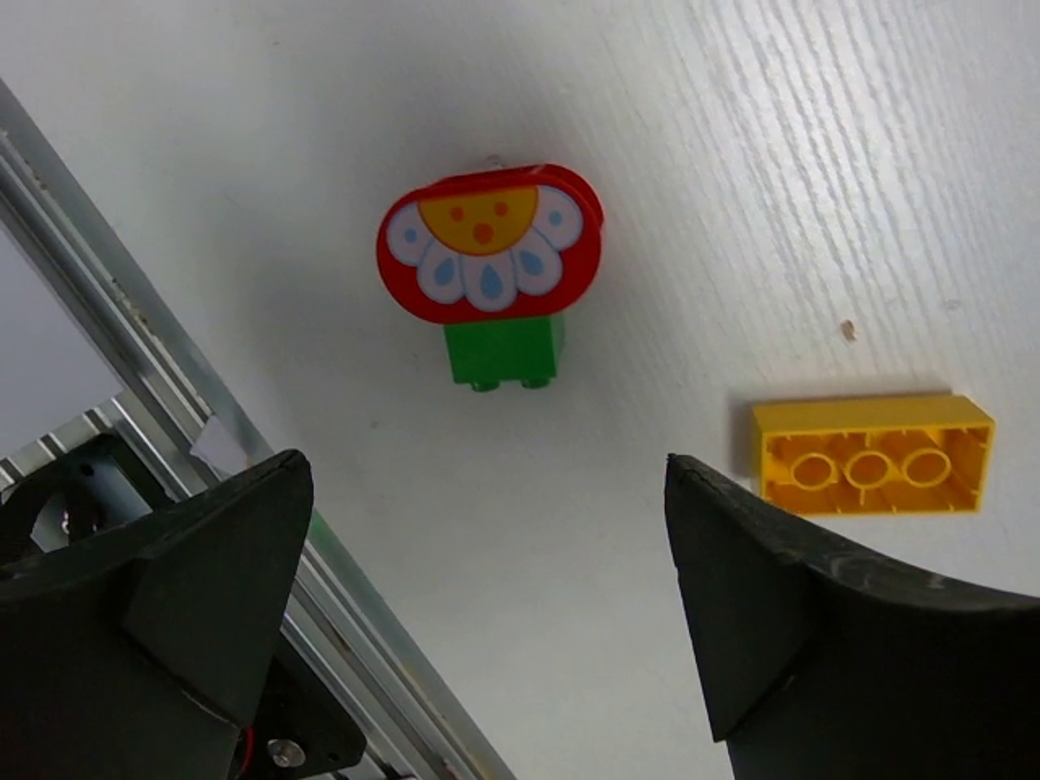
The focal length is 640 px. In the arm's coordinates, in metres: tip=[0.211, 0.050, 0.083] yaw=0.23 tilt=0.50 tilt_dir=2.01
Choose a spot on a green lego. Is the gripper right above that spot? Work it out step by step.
Green lego: at (493, 353)
Where the gripper would land: (508, 392)
Offset right in the picture: about -0.004 m
Offset up in the picture: about 0.012 m
Picture right, in the arm's axes = (cos(yaw), sin(yaw)) = (cos(0.23), sin(0.23)) = (0.974, 0.228)
Picture up, in the arm's axes = (-sin(yaw), cos(yaw)) = (-0.228, 0.974)
Move = offset right * picture right + offset up * picture up = -0.004 * (0.974, 0.228) + 0.012 * (-0.228, 0.974) = (-0.007, 0.011) m
Goal = tip + move = (0.211, 0.050) + (-0.007, 0.011) = (0.204, 0.061) m
Distance to move = sqrt((-0.007)^2 + 0.011^2) = 0.013 m
Lined up (within 0.02 m)? 0.013 < 0.02, so yes
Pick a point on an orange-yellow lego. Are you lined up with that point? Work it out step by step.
Orange-yellow lego: at (865, 455)
Where the gripper would land: (508, 392)
Offset right in the picture: about 0.109 m
Offset up in the picture: about -0.019 m
Picture right, in the arm's axes = (cos(yaw), sin(yaw)) = (cos(0.23), sin(0.23)) = (0.974, 0.228)
Picture up, in the arm's axes = (-sin(yaw), cos(yaw)) = (-0.228, 0.974)
Move = offset right * picture right + offset up * picture up = 0.109 * (0.974, 0.228) + (-0.019) * (-0.228, 0.974) = (0.110, 0.006) m
Goal = tip + move = (0.211, 0.050) + (0.110, 0.006) = (0.321, 0.056) m
Distance to move = sqrt(0.110^2 + 0.006^2) = 0.110 m
Lined up (within 0.02 m)? 0.110 >= 0.02, so no
